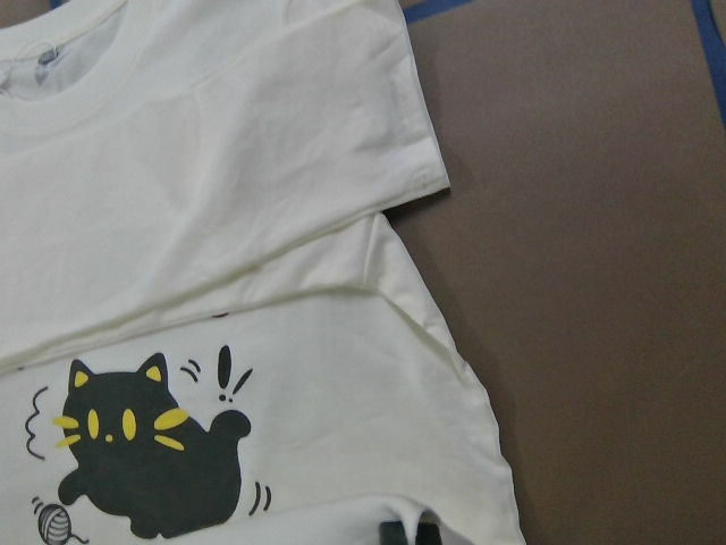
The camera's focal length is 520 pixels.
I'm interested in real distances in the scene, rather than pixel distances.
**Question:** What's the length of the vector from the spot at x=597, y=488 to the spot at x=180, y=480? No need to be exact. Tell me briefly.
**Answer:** About 25cm.

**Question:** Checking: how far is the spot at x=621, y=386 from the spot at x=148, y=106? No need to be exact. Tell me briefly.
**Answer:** approx 34cm

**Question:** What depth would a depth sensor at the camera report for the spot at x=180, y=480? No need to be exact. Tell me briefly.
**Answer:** I'd estimate 34cm.

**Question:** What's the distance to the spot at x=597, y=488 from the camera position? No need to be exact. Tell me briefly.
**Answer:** I'd say 28cm.

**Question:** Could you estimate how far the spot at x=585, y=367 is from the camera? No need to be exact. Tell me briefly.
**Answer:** 28cm from the camera.

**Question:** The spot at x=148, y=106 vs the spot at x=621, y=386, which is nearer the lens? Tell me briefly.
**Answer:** The spot at x=621, y=386.

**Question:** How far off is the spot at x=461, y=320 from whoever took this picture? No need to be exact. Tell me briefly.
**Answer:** Close to 30cm.

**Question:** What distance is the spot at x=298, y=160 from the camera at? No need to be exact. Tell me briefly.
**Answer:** Somewhere near 32cm.

